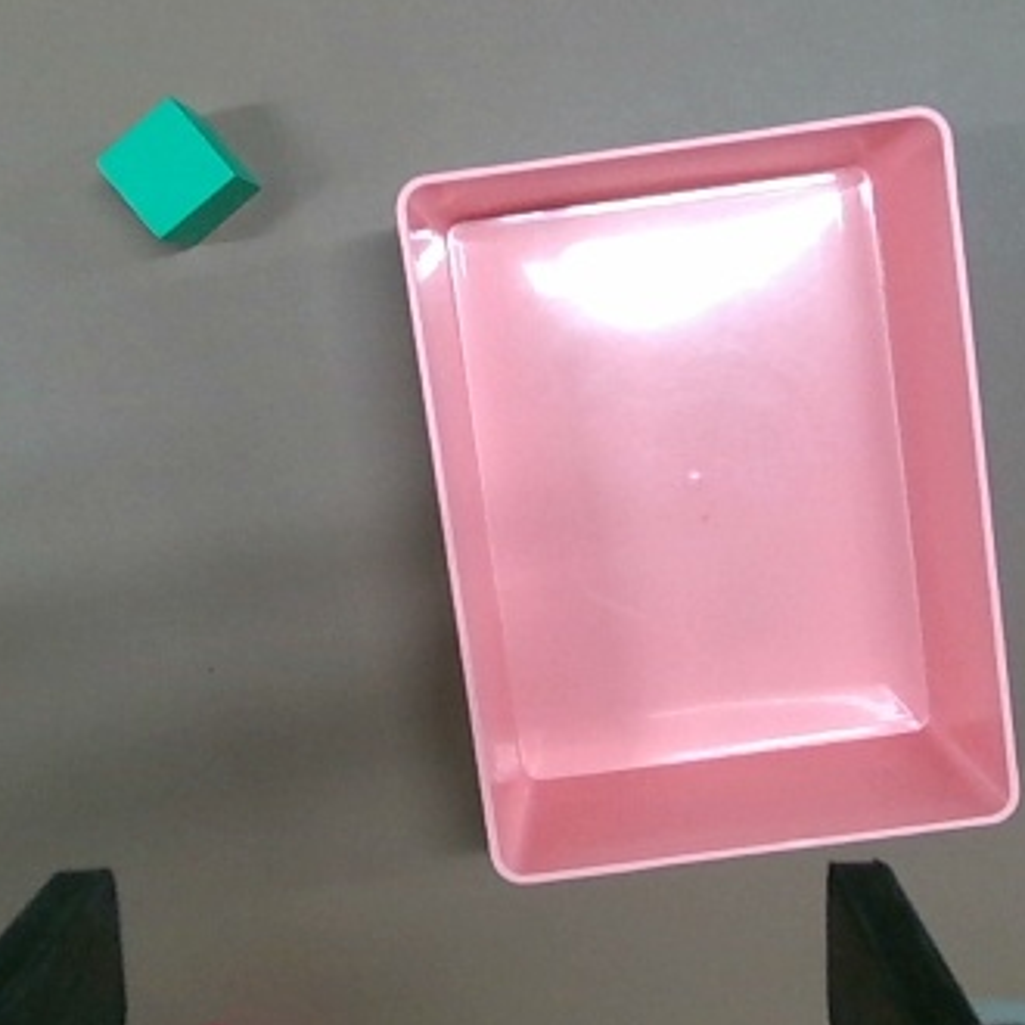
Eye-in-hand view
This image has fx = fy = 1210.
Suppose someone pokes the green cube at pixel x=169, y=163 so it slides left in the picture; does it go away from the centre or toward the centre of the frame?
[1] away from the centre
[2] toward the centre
1
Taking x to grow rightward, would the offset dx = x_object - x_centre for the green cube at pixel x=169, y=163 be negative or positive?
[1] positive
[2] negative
2
